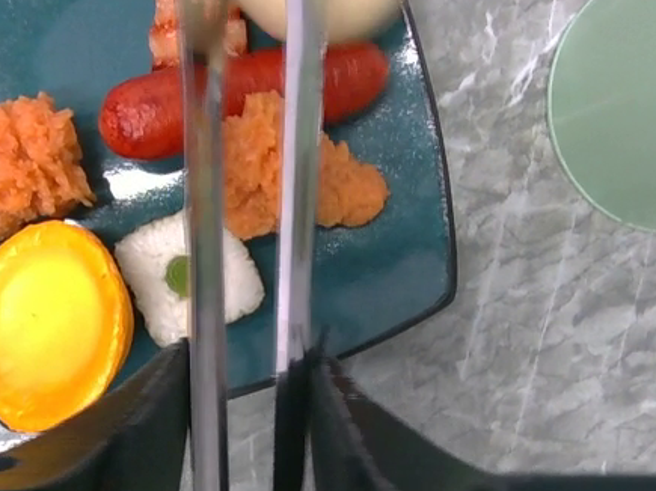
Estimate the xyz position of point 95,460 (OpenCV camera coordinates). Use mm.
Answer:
(-30, 28, 72)

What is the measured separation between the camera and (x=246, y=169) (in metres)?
0.175

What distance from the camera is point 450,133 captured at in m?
0.240

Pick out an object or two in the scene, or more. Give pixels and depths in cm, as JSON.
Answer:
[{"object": "red sausage", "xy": [144, 113], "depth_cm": 17.9}, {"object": "yellow tart", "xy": [42, 323], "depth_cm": 17.4}]

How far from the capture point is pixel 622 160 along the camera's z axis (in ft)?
0.722

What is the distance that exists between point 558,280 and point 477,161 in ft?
0.194

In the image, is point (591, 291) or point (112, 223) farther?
point (591, 291)

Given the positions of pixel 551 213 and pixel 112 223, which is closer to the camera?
pixel 112 223

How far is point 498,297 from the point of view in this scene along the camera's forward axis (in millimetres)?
243

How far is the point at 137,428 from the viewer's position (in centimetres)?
8.7

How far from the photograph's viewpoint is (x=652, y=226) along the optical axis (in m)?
0.249

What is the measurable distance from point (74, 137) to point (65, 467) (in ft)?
0.459

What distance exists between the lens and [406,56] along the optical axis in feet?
0.714

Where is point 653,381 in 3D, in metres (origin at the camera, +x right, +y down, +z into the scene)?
(0.136, 0.058, 0.255)

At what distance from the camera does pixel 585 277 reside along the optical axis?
0.819 ft

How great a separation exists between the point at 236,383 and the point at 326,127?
97 mm

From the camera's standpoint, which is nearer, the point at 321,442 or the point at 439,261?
the point at 321,442

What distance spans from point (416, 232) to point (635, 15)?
0.097 meters
